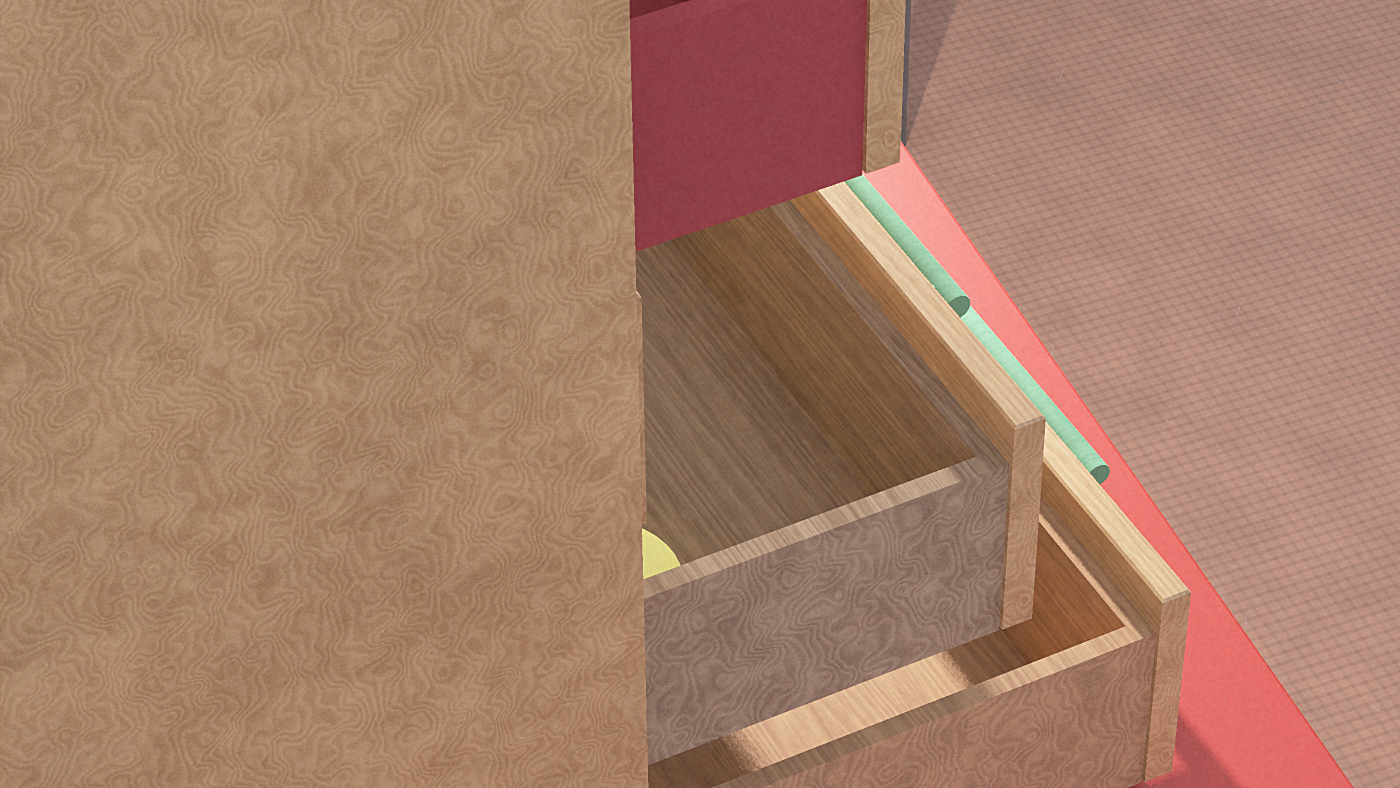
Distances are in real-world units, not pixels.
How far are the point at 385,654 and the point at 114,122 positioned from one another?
23.8cm

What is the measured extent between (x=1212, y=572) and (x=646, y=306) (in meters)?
1.297

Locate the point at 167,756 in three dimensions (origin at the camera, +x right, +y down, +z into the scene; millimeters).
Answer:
(-159, 109, 1193)

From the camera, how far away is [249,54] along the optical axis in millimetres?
1042

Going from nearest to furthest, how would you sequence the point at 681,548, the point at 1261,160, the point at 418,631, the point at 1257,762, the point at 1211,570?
1. the point at 418,631
2. the point at 681,548
3. the point at 1257,762
4. the point at 1211,570
5. the point at 1261,160

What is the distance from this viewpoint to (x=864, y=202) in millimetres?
1473

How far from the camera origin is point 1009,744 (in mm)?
1430

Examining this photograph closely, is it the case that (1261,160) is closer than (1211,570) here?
No

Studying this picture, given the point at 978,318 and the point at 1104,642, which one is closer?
the point at 1104,642

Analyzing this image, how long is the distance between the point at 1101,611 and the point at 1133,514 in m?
0.167

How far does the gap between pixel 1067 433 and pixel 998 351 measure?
5.4 centimetres

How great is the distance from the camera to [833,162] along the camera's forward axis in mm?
1203

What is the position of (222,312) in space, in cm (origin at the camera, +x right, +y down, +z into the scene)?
(-13.1, -2.2, 109.3)

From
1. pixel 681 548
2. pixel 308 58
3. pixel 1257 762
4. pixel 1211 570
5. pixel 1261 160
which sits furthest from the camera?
pixel 1261 160

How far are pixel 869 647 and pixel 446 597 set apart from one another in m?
0.203

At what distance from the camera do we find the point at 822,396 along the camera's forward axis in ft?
4.739

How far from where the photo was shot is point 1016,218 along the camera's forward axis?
3021mm

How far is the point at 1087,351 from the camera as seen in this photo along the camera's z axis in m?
2.910

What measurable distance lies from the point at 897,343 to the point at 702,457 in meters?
0.105

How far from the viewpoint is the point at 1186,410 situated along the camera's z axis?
2.862 meters

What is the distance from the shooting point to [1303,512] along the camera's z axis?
9.133 ft

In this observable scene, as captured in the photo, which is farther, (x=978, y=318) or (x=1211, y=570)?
(x=1211, y=570)

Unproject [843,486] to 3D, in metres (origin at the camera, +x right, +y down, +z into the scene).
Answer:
(0.052, 0.033, 1.435)
